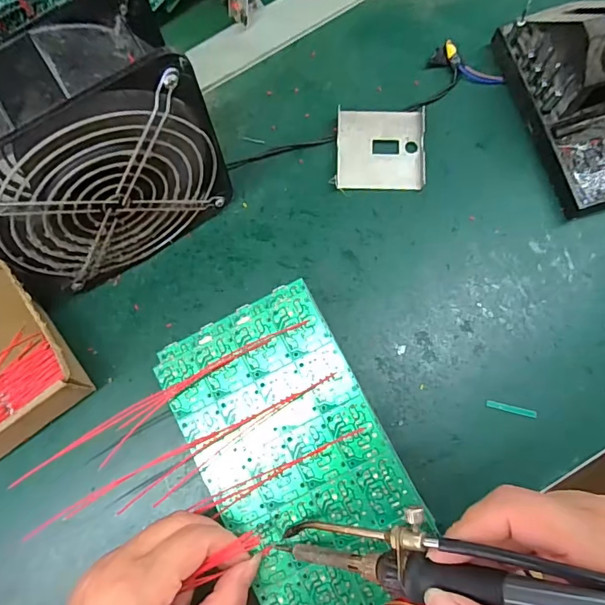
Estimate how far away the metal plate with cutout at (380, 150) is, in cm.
36.3
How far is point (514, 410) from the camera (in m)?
0.330
